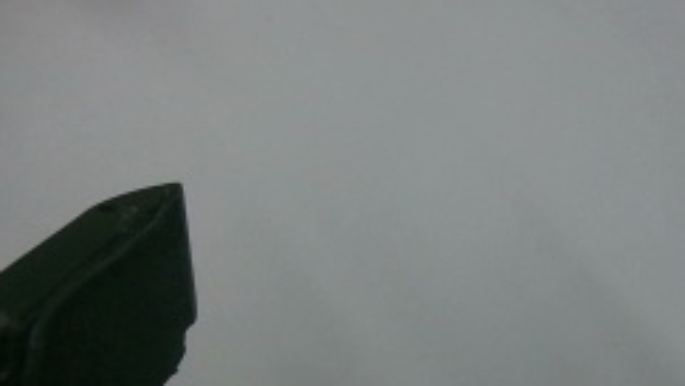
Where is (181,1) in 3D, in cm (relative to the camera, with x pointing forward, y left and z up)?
(28.7, 7.2, 8.7)

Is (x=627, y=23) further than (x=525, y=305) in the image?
Yes

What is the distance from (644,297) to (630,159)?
2.44 inches

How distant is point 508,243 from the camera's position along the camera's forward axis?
0.680 ft

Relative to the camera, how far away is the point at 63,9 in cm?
28.2

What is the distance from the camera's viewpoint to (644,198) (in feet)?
0.716

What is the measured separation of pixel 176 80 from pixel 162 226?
187 mm

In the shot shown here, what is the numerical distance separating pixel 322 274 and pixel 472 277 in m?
0.049

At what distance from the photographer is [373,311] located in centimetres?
19.3

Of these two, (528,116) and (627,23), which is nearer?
(528,116)

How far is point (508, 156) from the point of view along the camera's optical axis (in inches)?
9.09

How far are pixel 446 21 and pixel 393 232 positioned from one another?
0.399ft

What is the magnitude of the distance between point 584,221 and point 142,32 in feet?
0.651

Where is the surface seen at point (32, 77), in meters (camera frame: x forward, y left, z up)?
(0.256, 0.119, 0.045)

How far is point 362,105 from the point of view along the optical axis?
0.812 ft

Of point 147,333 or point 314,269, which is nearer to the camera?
point 147,333

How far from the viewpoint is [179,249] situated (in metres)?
0.084

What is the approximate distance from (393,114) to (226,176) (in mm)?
69

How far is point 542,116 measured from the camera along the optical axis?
24.4 centimetres

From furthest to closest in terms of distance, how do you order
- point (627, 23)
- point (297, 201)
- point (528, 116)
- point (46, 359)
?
point (627, 23) → point (528, 116) → point (297, 201) → point (46, 359)

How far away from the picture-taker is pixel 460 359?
183mm

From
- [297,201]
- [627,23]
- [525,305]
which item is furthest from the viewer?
[627,23]

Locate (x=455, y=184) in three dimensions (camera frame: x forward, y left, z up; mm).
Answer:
(223, -42, 3)
